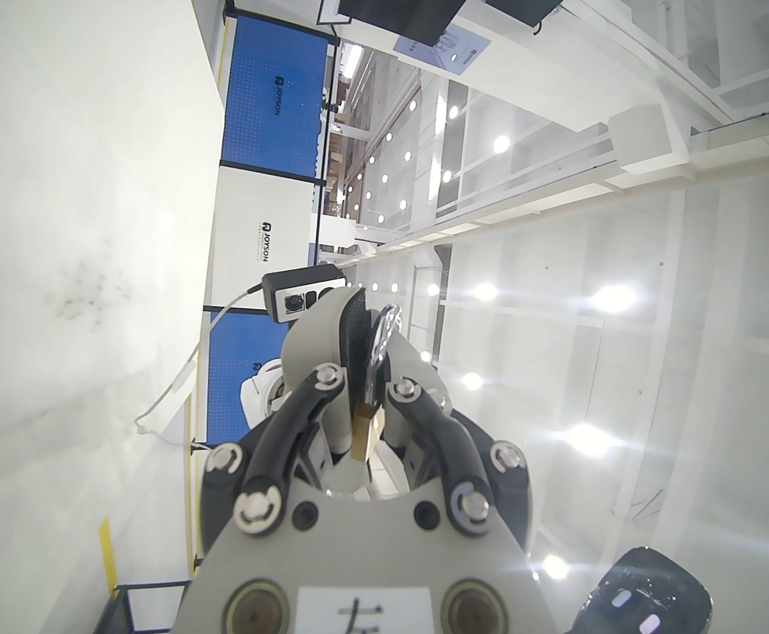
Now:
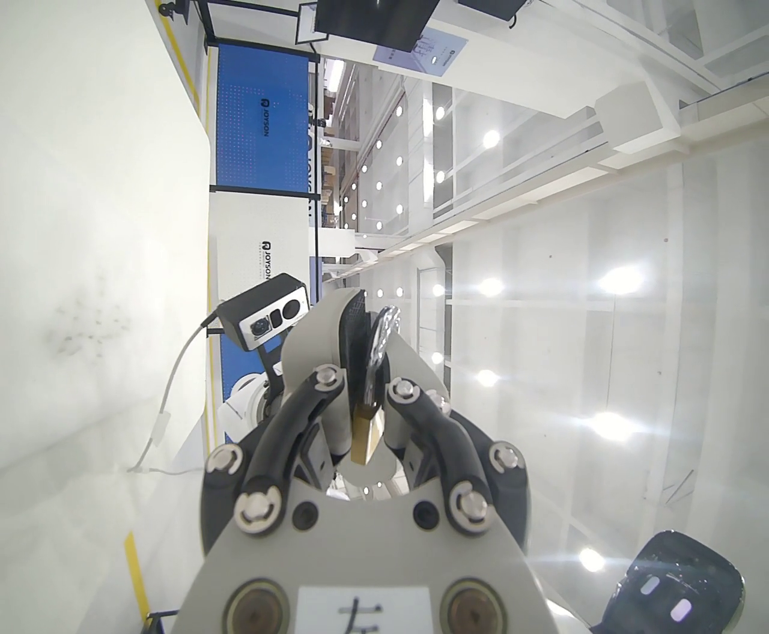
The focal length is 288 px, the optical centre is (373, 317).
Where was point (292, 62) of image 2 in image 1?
[310, 42]
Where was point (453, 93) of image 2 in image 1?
[469, 94]
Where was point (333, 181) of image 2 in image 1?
[338, 169]
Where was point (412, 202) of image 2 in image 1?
[416, 199]
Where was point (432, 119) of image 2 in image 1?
[445, 117]
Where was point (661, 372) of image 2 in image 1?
[642, 392]
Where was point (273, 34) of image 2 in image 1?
[295, 11]
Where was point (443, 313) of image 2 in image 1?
[436, 313]
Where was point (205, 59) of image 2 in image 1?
[222, 29]
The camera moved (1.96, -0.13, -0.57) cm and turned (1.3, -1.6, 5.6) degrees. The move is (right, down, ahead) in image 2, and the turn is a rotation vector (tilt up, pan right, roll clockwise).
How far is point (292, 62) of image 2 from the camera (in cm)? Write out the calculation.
Match in image 1: (310, 42)
Lens distortion: too large to triangulate
Depth by eye ≈ 290.1 cm
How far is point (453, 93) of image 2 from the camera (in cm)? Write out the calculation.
Match in image 1: (469, 94)
Lens distortion: too large to triangulate
Depth by eye ≈ 772.9 cm
